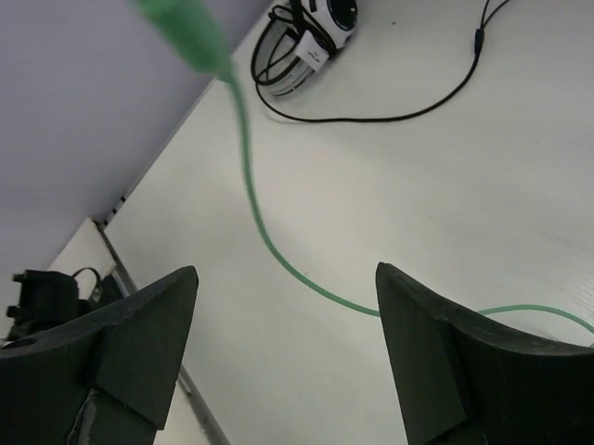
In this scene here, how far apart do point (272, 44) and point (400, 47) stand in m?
0.224

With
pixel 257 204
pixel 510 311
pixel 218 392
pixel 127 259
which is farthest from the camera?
pixel 127 259

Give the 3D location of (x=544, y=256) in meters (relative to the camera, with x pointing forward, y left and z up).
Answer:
(0.296, -0.200, -0.025)

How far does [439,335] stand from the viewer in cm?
8.3

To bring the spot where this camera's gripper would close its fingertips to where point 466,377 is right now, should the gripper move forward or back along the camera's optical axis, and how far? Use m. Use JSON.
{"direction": "back", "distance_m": 0.079}

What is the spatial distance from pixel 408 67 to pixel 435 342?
1.439 feet

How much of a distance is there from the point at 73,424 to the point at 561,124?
403mm

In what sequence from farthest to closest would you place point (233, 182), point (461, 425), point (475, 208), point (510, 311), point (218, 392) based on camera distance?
point (233, 182)
point (218, 392)
point (475, 208)
point (510, 311)
point (461, 425)

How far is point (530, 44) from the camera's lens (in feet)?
1.232

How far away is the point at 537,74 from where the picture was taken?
1.176 ft

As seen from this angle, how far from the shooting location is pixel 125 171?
74.1 centimetres

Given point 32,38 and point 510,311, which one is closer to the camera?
point 510,311

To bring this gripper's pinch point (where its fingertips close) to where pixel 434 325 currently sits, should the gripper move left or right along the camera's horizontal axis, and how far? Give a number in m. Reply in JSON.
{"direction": "right", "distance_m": 0.037}

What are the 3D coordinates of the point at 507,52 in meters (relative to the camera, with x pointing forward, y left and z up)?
(0.386, -0.222, 0.184)

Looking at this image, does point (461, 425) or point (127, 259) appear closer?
point (461, 425)

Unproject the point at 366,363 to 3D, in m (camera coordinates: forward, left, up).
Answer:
(0.338, -0.062, -0.129)

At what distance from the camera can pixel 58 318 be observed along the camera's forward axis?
447 mm

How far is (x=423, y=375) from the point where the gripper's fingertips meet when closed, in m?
0.069

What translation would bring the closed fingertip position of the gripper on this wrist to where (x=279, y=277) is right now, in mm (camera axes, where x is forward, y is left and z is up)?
(281, 17, -42)

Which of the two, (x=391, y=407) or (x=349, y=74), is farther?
(x=349, y=74)

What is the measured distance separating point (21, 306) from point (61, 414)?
46.4 centimetres

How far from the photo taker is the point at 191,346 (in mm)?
460

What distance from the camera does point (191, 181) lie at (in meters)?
0.599

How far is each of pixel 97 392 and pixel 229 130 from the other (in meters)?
0.560

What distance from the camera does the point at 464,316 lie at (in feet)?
0.294

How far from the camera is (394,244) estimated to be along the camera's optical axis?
0.369 m

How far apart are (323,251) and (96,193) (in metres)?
0.543
